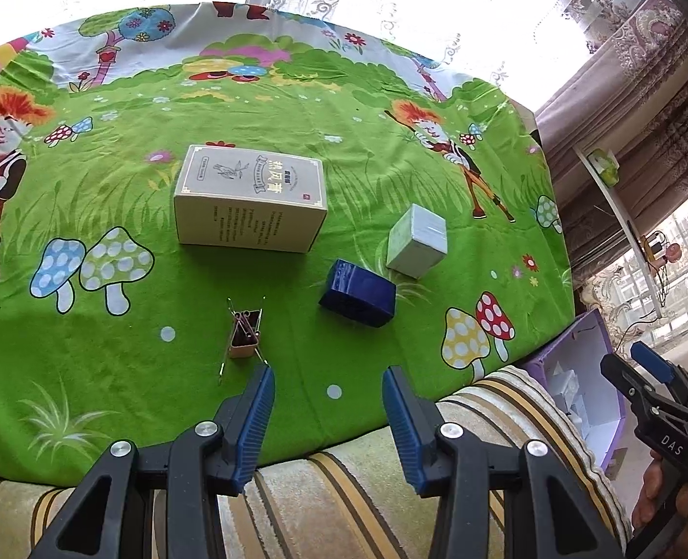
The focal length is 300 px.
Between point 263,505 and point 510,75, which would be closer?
point 263,505

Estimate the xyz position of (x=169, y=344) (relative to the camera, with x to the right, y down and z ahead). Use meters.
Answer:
(-0.105, 0.039, 0.158)

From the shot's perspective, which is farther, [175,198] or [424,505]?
[175,198]

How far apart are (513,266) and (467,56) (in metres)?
0.653

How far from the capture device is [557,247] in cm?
40.8

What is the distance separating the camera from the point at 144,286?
0.544 ft

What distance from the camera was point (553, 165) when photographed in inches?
34.10

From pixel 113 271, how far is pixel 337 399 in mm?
176

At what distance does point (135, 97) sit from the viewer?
0.241m

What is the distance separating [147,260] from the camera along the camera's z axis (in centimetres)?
17.4

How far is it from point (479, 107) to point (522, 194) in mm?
198

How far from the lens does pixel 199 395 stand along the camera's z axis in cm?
15.2

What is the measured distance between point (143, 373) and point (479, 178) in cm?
47.6

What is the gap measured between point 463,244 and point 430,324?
11.6cm

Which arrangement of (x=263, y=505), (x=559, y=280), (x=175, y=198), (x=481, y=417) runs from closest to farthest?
(x=263, y=505) → (x=175, y=198) → (x=481, y=417) → (x=559, y=280)

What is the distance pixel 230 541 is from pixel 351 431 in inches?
4.25

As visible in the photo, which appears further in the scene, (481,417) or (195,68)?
(195,68)

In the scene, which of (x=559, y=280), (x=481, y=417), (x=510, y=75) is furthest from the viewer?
(x=510, y=75)

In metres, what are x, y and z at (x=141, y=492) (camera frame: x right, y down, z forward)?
(-0.052, 0.056, 0.051)

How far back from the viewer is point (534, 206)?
1.368 feet

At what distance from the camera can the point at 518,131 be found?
16.41 inches

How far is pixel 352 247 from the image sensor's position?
247 millimetres

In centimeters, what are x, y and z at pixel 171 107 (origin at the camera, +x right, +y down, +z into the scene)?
(-18.5, -19.2, 25.1)
